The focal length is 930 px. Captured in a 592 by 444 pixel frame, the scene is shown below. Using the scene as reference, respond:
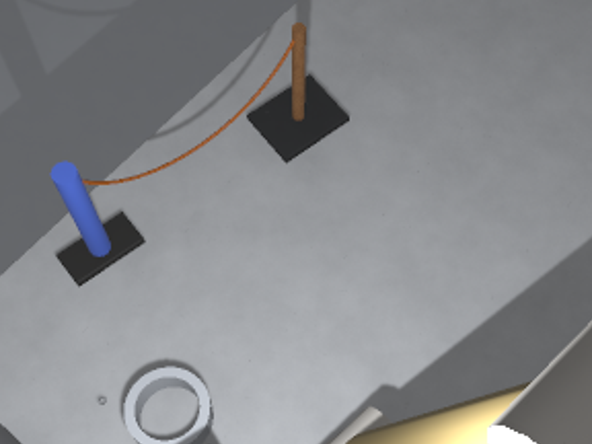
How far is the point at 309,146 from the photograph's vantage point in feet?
4.28

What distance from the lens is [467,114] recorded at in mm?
1332

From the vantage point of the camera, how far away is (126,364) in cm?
117.9

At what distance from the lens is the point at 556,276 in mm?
1227
